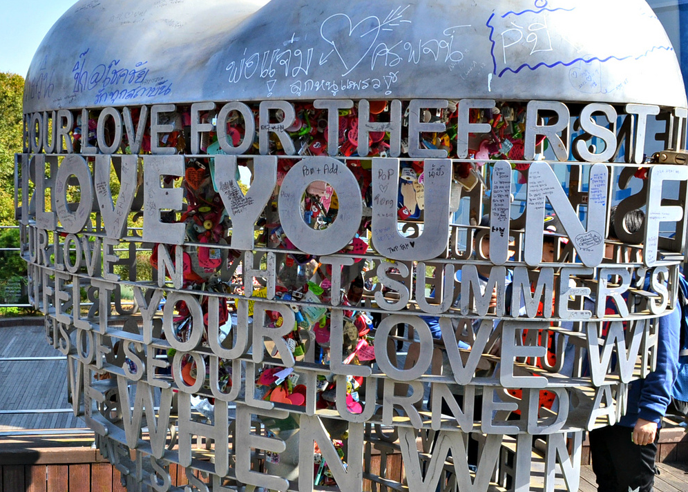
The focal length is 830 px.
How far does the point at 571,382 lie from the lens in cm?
344

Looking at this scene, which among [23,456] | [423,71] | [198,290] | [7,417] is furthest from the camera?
[7,417]

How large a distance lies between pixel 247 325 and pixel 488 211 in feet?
6.99

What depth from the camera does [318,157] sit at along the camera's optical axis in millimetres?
3308

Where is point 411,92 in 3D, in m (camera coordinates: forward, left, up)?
(3.17, -0.26, 0.59)

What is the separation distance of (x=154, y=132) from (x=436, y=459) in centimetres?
189

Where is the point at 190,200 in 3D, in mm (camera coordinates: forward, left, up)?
(3947, 731, 216)

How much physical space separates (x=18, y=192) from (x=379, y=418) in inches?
110

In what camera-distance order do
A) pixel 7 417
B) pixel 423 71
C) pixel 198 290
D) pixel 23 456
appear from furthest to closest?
pixel 7 417 → pixel 23 456 → pixel 198 290 → pixel 423 71

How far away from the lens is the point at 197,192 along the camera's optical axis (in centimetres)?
390

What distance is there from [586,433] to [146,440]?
2.15m

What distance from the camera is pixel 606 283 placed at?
133 inches

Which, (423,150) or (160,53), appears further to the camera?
(160,53)

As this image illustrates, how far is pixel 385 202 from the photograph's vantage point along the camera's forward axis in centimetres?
324

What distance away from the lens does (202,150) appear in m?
3.66

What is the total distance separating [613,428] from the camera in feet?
14.6

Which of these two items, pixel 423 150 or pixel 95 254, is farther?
pixel 95 254

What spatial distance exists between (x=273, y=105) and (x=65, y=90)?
137cm

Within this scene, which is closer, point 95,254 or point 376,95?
point 376,95

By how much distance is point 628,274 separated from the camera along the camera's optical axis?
3433 mm

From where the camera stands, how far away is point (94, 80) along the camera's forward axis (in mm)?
4028

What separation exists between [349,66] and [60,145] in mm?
1869

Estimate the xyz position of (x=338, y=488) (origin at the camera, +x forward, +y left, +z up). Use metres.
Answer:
(3.70, 0.03, -1.10)
